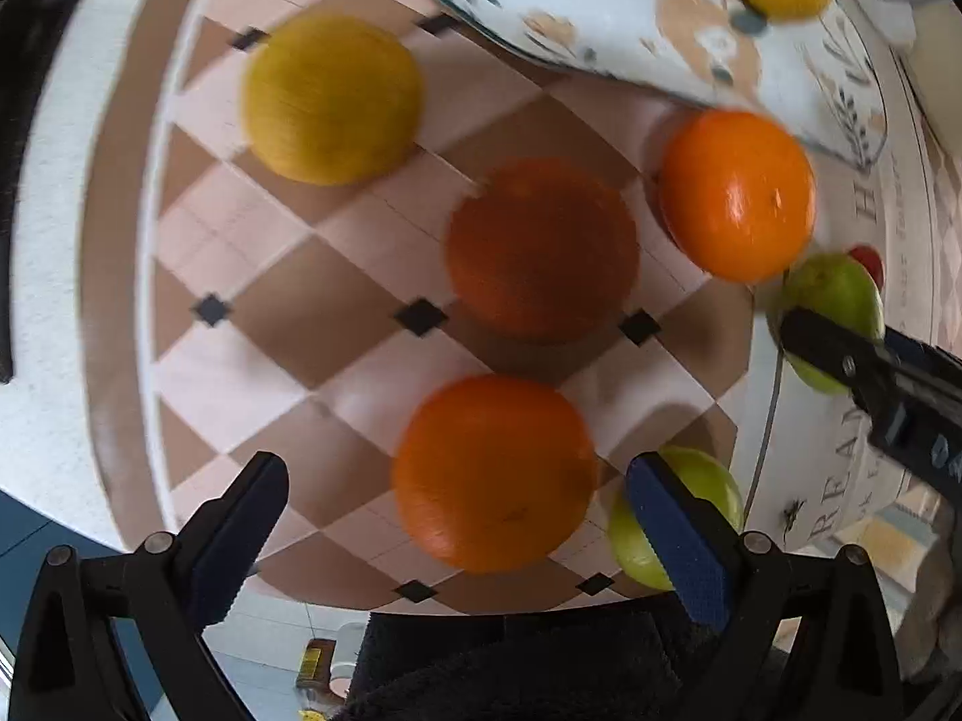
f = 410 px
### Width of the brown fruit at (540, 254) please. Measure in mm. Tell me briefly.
The true width of the brown fruit at (540, 254) is 50 millimeters.

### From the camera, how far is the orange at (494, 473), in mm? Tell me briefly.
From the lens, the orange at (494, 473) is about 104 millimeters away.

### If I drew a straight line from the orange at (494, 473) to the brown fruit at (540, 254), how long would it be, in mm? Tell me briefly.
The straight-line distance between the orange at (494, 473) and the brown fruit at (540, 254) is 57 millimeters.

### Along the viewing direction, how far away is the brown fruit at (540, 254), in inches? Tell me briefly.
In this image, the depth of the brown fruit at (540, 254) is roughly 3.8 inches.

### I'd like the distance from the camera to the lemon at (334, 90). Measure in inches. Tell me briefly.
In this image, the depth of the lemon at (334, 90) is roughly 3.5 inches.

